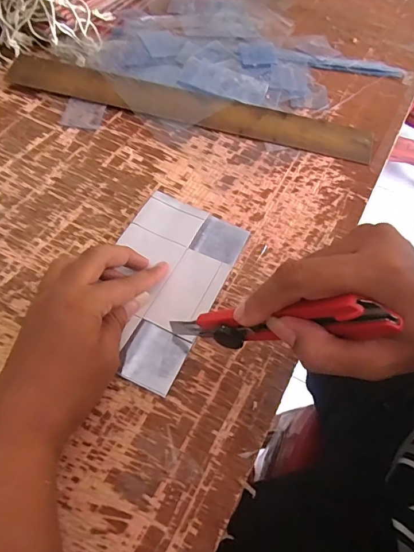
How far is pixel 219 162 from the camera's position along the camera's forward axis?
44.8 centimetres

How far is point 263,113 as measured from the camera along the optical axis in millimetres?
477

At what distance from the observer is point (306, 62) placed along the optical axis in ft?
1.761

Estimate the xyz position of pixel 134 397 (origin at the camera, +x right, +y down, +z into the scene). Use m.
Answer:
(-0.054, 0.091, 0.316)

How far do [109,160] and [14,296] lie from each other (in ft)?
0.581

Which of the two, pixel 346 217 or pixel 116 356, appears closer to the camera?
pixel 116 356

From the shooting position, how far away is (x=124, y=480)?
0.945 ft

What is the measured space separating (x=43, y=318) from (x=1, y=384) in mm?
47

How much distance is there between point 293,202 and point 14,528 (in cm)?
34.4

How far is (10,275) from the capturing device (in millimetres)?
364

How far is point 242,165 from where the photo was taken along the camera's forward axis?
0.446m

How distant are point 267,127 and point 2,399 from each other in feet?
1.246

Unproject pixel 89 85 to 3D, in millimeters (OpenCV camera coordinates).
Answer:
(-140, -228, 489)

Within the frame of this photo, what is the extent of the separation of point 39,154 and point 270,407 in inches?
13.61

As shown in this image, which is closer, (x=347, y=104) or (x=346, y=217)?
(x=346, y=217)

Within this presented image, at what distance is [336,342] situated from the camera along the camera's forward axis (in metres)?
0.229

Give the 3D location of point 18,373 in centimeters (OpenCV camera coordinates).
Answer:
(-11.4, 5.9, 25.6)

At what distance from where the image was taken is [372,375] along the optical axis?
9.14 inches

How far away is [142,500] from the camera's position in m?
0.283

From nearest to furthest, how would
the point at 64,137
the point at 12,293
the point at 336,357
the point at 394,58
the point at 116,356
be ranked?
the point at 336,357
the point at 116,356
the point at 12,293
the point at 64,137
the point at 394,58

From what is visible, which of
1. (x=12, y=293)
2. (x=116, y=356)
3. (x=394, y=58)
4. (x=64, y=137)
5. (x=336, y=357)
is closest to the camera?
(x=336, y=357)

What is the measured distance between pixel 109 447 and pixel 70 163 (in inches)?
11.36
